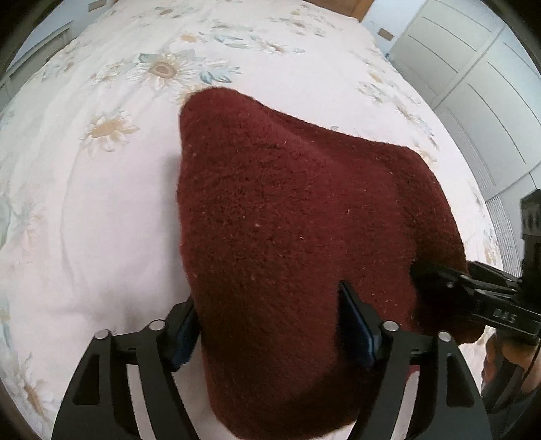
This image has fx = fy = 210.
[INFO] depth of the spot at pixel (231, 364): 8 cm.
[INFO] floral bedspread position in the image: (101, 202)
[INFO] greater camera distance (the spot at pixel (128, 163), the spot at pixel (233, 317)): The spot at pixel (128, 163).
